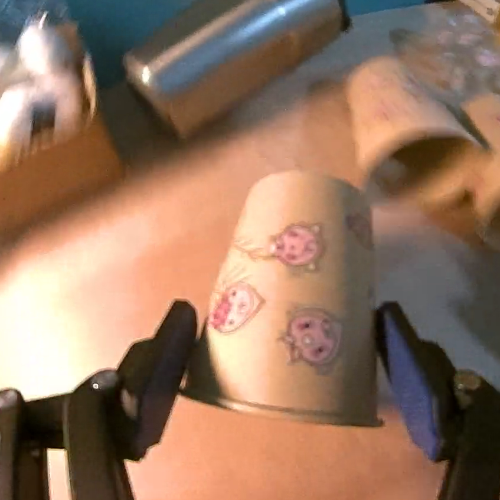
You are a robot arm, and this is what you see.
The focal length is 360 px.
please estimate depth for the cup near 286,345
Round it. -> 9 centimeters
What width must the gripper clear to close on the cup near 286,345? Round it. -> 5 centimeters
